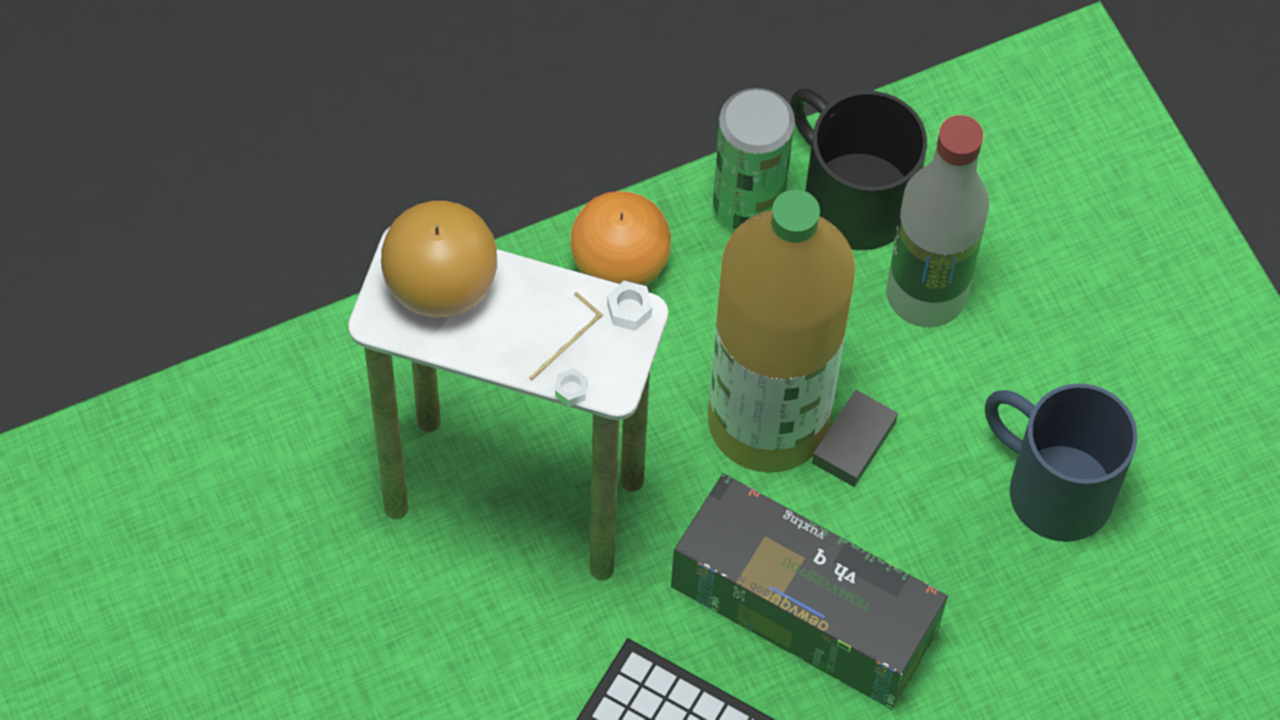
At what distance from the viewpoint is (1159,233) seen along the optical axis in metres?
2.427

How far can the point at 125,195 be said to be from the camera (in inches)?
122.83

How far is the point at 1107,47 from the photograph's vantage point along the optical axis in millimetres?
2497

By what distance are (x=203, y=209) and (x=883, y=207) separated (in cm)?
96.0

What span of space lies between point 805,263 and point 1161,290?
1.360 ft

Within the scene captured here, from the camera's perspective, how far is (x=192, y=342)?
10.018ft

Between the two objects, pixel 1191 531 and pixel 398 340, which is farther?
pixel 1191 531

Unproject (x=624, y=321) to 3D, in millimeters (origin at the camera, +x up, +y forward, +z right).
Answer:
(24, 2062, -10)

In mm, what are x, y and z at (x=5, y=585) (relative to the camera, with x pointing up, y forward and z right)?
(-157, 2286, -443)

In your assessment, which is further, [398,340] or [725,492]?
[725,492]

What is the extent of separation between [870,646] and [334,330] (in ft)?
1.532

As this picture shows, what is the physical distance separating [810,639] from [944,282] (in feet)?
0.921

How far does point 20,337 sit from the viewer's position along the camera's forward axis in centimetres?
305.2

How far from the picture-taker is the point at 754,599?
2228mm

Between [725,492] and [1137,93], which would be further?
[1137,93]

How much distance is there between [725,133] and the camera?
2306mm

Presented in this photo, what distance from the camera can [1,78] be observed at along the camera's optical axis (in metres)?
3.173
